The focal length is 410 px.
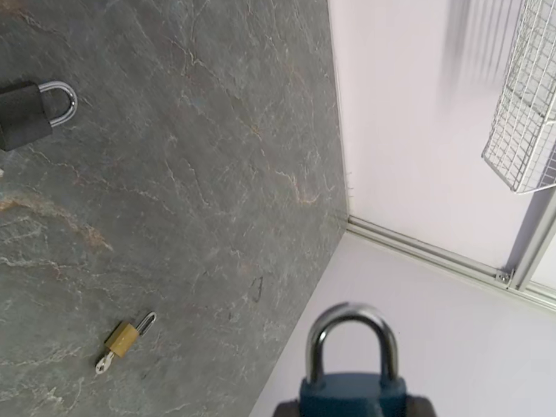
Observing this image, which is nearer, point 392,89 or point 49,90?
point 49,90

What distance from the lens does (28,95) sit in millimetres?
269

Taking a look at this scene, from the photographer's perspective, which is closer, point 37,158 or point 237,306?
point 37,158

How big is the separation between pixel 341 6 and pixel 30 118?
1.488ft

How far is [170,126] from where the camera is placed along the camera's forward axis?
0.39m

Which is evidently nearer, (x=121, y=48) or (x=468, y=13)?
(x=121, y=48)

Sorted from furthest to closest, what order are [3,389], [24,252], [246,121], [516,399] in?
[516,399], [246,121], [3,389], [24,252]

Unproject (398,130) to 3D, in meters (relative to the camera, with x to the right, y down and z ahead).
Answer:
(0.220, -0.131, 0.705)

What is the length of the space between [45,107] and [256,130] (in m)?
0.25

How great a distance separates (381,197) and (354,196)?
68 millimetres

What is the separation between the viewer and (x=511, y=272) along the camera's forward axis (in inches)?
31.24

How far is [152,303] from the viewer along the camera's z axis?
0.44 metres

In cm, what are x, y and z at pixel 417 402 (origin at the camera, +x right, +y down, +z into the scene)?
(3.1, 3.9, 8.7)

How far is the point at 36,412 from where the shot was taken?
14.36 inches

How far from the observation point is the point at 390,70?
62.4 cm

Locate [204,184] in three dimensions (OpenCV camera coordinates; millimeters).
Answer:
(-72, -25, 451)

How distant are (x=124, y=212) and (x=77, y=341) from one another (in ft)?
0.35

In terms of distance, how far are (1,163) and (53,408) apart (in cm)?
20.4

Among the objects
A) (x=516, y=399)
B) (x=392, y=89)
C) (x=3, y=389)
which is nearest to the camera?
(x=3, y=389)

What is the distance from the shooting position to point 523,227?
2.337 ft

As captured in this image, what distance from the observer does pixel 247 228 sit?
0.56m

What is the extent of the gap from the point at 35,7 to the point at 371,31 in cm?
45.2

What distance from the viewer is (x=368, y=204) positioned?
3.004ft
